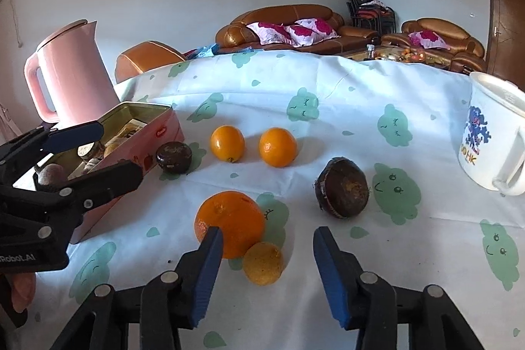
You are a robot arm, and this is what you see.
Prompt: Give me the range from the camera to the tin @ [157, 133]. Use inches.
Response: 9.7 inches

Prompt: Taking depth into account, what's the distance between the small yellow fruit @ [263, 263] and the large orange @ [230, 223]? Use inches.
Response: 1.3 inches

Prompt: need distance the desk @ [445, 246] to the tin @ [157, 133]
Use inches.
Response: 11.8 inches

